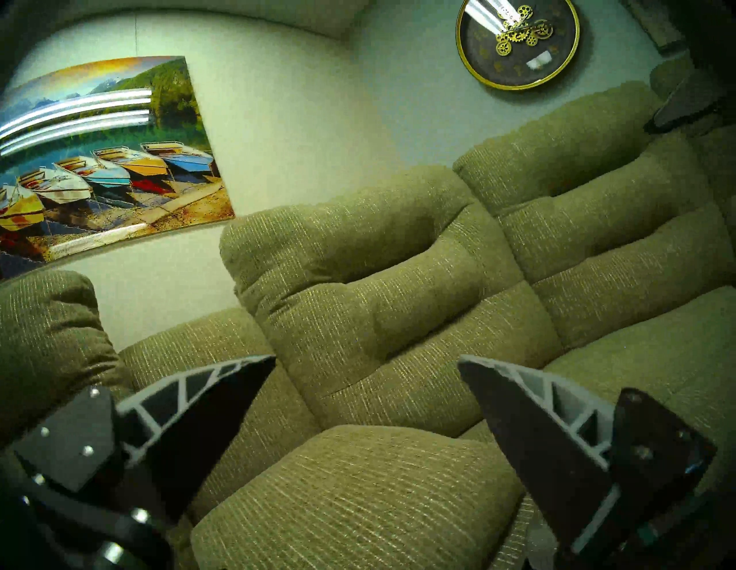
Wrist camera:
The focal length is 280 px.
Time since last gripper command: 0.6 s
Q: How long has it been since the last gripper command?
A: 0.6 s
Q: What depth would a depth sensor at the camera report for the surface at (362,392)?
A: 556 mm
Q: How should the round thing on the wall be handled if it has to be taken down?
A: Gently, holding it by the rim
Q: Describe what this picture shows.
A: A tilted view of a greenish-brown padded sofa, with a colourful picture of boats and a round clock with gears on the walls behind it, and two gripper fingers in the foreground.
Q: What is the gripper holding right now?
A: Nothing, it's open and empty
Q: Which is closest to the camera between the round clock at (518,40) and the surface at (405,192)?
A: The surface at (405,192)
